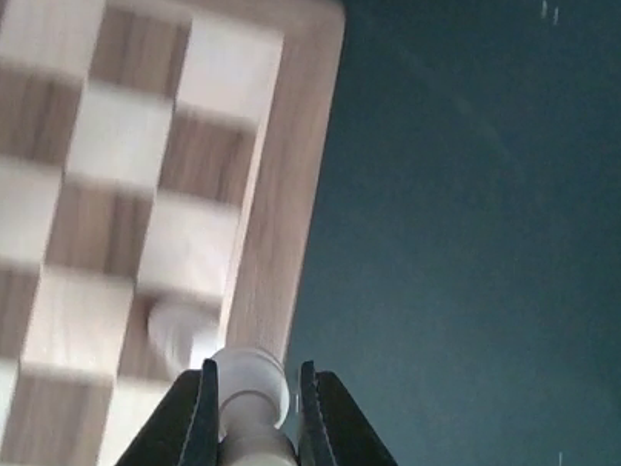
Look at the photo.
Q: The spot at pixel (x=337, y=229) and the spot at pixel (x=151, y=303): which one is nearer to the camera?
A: the spot at pixel (x=151, y=303)
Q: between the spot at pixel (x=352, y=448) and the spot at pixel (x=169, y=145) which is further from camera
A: the spot at pixel (x=169, y=145)
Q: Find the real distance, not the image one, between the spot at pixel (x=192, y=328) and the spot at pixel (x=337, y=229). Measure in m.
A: about 0.075 metres
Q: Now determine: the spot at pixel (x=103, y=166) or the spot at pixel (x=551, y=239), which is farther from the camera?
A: the spot at pixel (x=551, y=239)
